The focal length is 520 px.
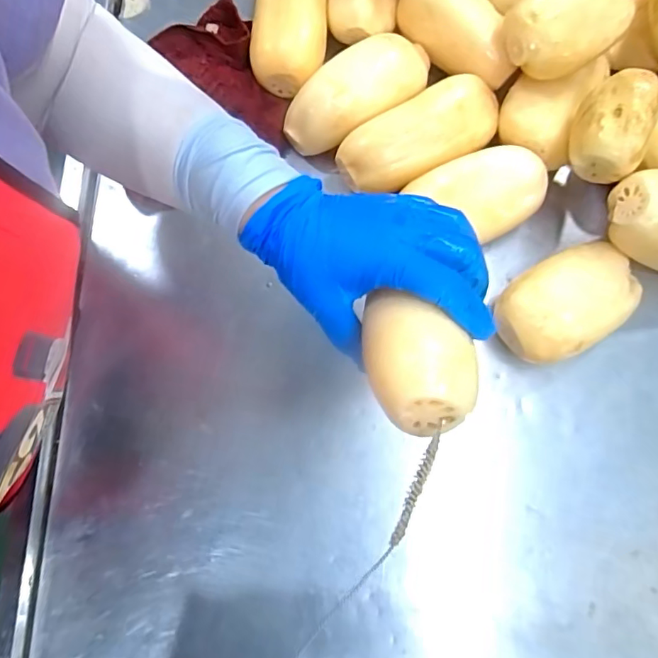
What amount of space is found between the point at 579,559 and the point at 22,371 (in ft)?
1.481

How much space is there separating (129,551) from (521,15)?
57.1 cm

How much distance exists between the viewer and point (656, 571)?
0.458 meters

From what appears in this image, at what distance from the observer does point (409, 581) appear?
0.455m

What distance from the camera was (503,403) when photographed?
48.1 cm

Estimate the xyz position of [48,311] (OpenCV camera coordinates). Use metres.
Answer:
(-0.139, -0.009, 0.246)

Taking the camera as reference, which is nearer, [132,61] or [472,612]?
[132,61]

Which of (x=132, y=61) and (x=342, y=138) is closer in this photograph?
(x=132, y=61)

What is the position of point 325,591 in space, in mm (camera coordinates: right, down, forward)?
(-4, 218, 448)

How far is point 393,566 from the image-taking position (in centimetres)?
45.4

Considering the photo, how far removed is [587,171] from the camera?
17.54 inches

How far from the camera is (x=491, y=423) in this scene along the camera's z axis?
0.478 m

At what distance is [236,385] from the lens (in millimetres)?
475

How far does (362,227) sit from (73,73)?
0.206 meters

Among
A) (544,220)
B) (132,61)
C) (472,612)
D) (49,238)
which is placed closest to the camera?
(49,238)

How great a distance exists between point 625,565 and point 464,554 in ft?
0.432

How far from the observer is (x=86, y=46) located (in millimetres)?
300

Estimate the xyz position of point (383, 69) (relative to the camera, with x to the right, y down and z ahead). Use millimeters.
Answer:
(51, -246, 474)

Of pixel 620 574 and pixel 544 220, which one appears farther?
pixel 544 220

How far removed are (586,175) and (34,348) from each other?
1.443 ft

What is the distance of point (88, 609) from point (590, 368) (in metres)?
0.484

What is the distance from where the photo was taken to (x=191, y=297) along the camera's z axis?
0.491 m

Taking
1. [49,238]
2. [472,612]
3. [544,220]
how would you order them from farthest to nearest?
[544,220] → [472,612] → [49,238]
